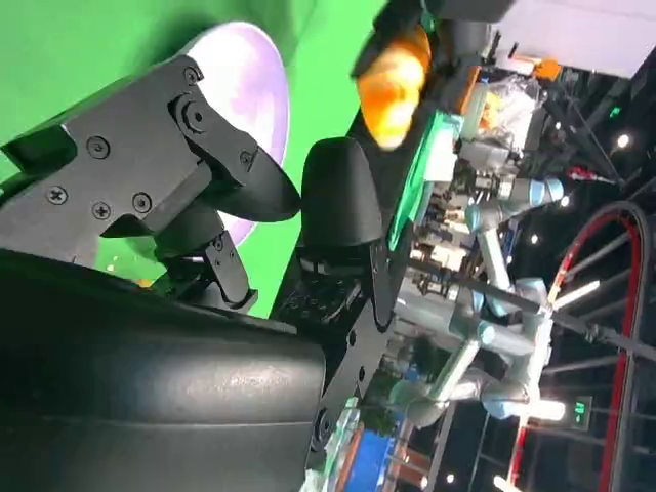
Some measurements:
In this image, which is closer: the surface at <133, 209> or the held roll at <395, 82>?
surface at <133, 209>
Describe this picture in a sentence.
A black robot gripper is seen close up over a bright green surface with a pale round plate, while an orange-brown item is held in another dark gripper and white robot arms stand in a cluttered, dimly lit hall behind.
Length of the straight line joining the held roll at <395, 82> and the surface at <396, 45> in inches? No need to be exact.
1
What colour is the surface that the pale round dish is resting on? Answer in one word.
Green
